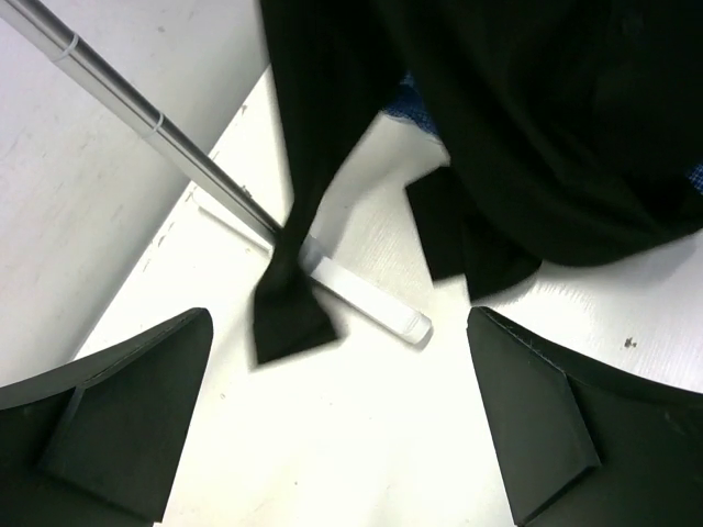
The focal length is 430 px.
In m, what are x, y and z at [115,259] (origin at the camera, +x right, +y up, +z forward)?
(-0.354, 0.014, 0.632)

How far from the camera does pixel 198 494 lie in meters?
0.461

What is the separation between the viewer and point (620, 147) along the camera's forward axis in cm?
31.2

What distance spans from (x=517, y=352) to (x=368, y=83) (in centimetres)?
35.8

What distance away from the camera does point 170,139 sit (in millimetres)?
306

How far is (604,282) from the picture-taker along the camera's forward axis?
40.0 centimetres

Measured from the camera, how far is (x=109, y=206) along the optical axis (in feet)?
1.941

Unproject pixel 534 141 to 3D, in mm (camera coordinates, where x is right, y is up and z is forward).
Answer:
(135, 96, 320)

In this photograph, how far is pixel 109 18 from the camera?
49.7 cm

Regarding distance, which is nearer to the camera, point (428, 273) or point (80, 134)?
point (428, 273)

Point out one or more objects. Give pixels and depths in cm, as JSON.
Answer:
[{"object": "table", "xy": [341, 439], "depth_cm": 43.1}]

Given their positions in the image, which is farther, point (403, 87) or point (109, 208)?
point (109, 208)

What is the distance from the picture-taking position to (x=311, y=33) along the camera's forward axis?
34.6 centimetres

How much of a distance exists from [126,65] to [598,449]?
24.99 inches

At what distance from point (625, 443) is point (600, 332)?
37.2 centimetres

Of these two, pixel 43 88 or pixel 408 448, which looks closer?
pixel 408 448

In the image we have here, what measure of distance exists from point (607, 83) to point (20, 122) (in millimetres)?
573

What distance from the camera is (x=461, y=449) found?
0.393 m
